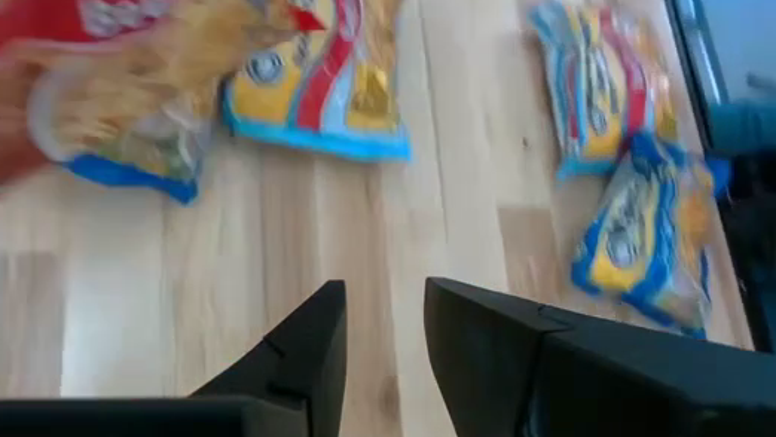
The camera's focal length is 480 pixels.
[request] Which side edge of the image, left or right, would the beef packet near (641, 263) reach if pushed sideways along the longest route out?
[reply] left
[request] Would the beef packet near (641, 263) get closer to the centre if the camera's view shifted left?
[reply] no
